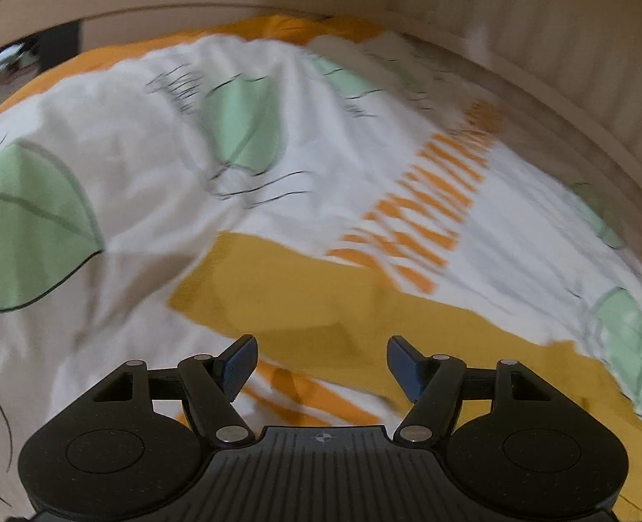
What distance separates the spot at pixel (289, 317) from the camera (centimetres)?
I'd estimate 19.6 cm.

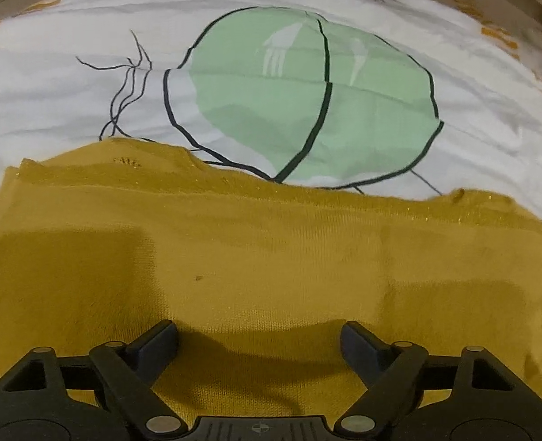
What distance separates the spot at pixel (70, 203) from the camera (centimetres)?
I'd estimate 15.9 cm.

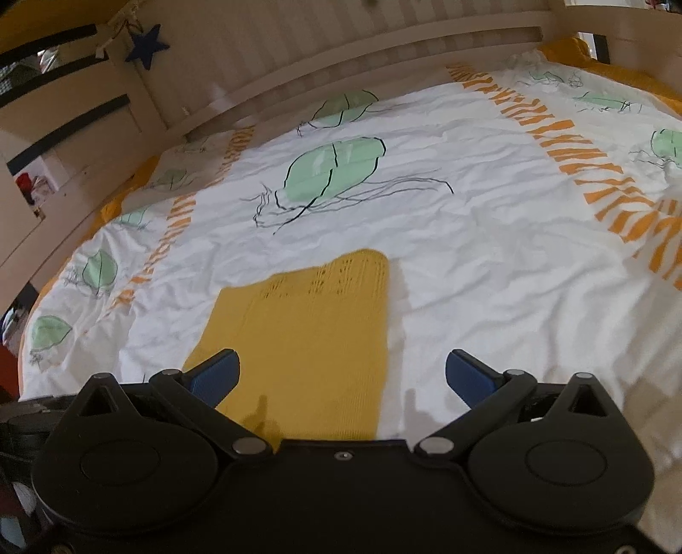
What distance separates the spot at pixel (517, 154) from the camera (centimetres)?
I'd estimate 39.6 cm.

